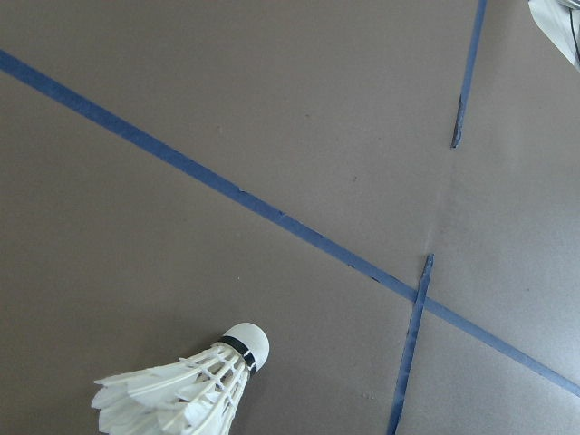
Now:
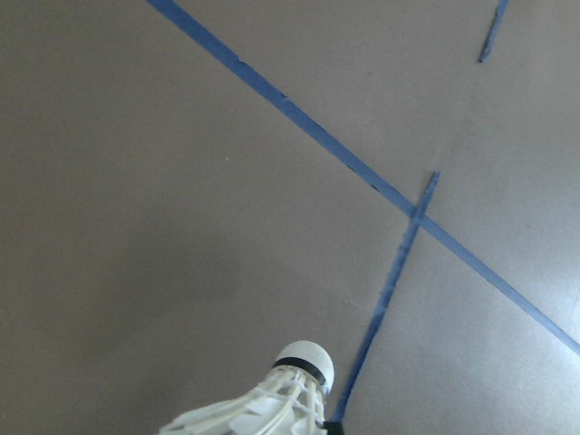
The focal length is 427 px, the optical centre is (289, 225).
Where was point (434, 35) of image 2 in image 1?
[408, 134]
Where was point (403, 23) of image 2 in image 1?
[379, 129]
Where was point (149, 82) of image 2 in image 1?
[163, 224]
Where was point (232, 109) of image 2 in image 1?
[238, 233]
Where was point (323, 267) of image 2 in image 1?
[338, 365]
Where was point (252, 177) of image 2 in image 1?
[262, 291]
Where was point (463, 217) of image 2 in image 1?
[463, 292]
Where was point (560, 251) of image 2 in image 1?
[564, 308]
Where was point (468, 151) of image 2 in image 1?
[457, 230]
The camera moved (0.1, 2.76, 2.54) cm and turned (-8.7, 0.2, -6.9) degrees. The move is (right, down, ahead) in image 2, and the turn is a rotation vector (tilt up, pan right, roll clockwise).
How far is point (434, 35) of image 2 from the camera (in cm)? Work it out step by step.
Match in image 1: (408, 134)
Lens distortion: small
Without the rotation = (408, 134) rotated by (8.7, -0.2, 6.9) degrees = (426, 80)
Shift in y = 80 - 35 = 45 px
Pixels from centre = 80 - 225 = -145 px
Depth = (focal length * move down - pixels from centre * move ahead) / shift = (427 * 2.76 - (-145) * 2.54) / 45 = (1178.52 - (-368.3)) / 45 = 1546.82 / 45 = 34.4 cm
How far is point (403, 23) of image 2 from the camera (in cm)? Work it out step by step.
Match in image 1: (379, 129)
Lens distortion: small
Without the rotation = (379, 129) rotated by (8.7, -0.2, 6.9) degrees = (397, 70)
Shift in y = 70 - 23 = 47 px
Pixels from centre = 70 - 225 = -155 px
Depth = (focal length * move down - pixels from centre * move ahead) / shift = (427 * 2.76 - (-155) * 2.54) / 47 = (1178.52 - (-393.7)) / 47 = 1572.22 / 47 = 33.5 cm
